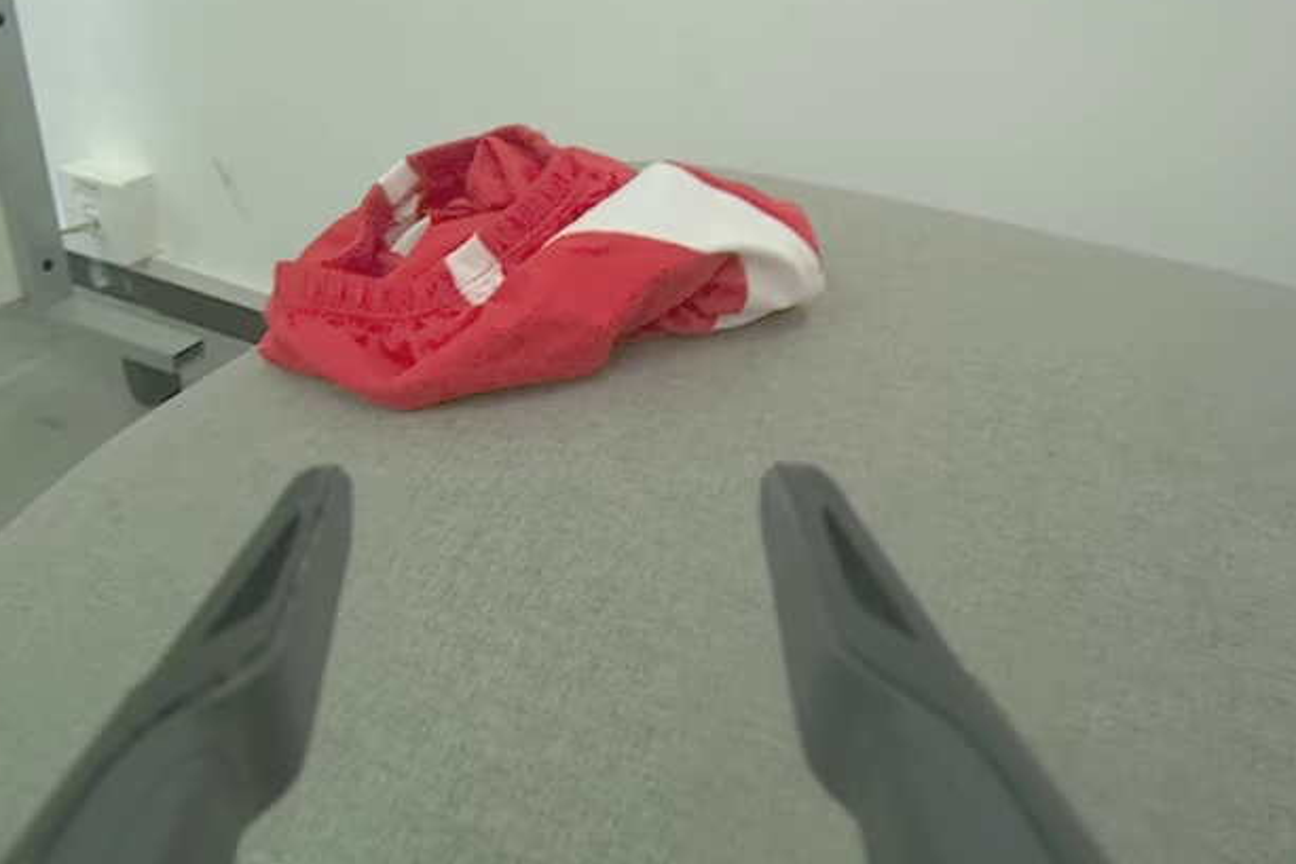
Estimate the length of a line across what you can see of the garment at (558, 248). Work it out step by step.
Real span ≈ 19.7 cm
Edges: (268, 304), (789, 204)
Span in pixels = √((789 - 268)² + (304 - 204)²) = 531 px
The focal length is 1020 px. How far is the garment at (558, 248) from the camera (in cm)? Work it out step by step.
Depth = focal length · real span / span in pixels = 1020 · 19.7 / 531 = 37.8 cm
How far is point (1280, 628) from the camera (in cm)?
26.6
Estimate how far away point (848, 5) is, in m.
0.688
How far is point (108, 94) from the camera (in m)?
1.011
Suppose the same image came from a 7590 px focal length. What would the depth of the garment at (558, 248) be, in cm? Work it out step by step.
Depth = focal length · real span / span in pixels = 7590 · 19.7 / 531 = 281.6 cm
